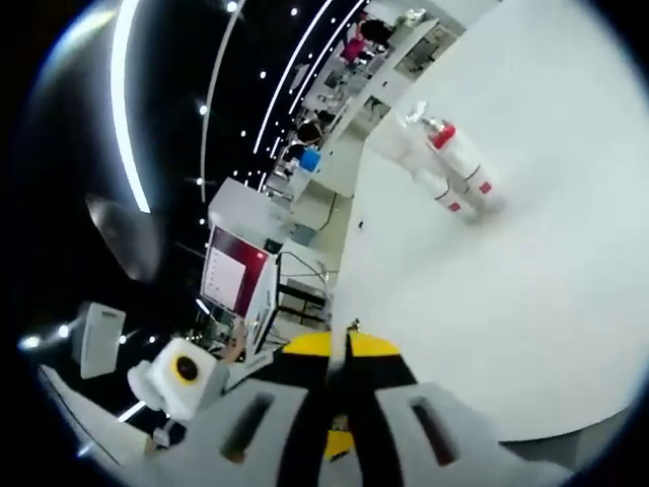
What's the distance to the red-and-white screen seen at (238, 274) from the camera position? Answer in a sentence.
In camera coordinates, the red-and-white screen seen at (238, 274) has a depth of 702 millimetres.
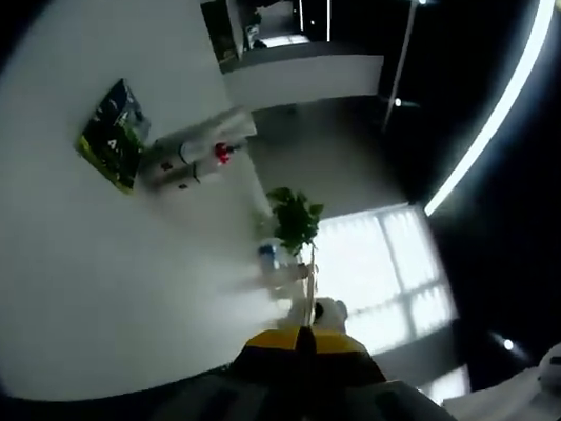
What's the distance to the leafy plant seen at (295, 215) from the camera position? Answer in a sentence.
In camera coordinates, the leafy plant seen at (295, 215) has a depth of 1175 millimetres.
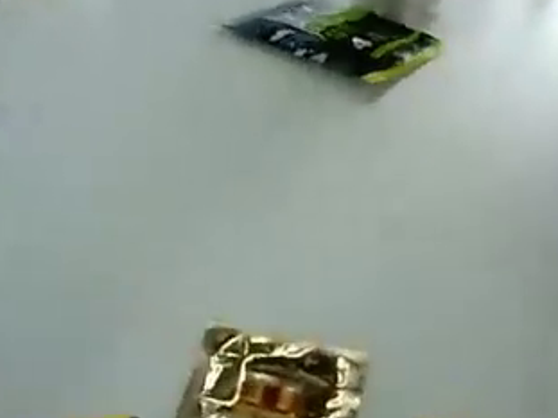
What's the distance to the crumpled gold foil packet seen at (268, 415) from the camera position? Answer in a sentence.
In camera coordinates, the crumpled gold foil packet seen at (268, 415) has a depth of 127 millimetres.
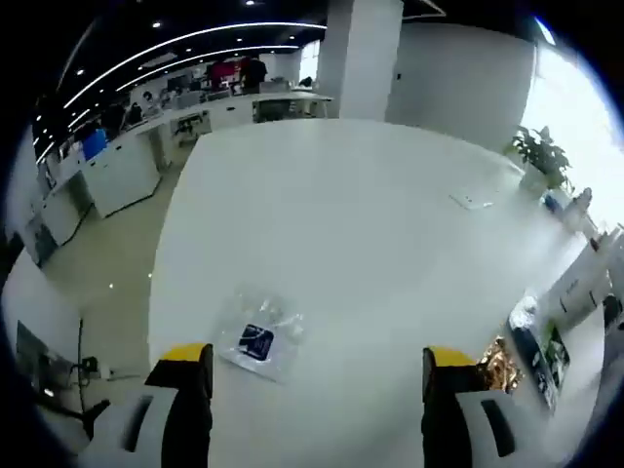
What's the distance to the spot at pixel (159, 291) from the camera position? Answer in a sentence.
In camera coordinates, the spot at pixel (159, 291) has a depth of 147 millimetres.
